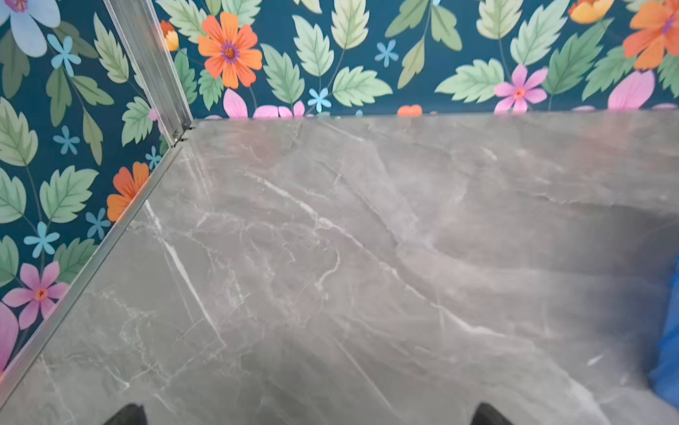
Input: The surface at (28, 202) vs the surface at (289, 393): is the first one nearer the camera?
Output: no
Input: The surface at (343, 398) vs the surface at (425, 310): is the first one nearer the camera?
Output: yes
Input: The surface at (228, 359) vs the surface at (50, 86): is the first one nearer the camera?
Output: yes
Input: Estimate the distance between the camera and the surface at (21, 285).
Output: 27.3 centimetres
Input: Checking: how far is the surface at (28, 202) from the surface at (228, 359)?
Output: 24.7 centimetres
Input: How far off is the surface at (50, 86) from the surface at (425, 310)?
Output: 40.1 centimetres
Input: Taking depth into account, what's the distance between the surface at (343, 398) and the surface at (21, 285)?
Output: 30.7 centimetres
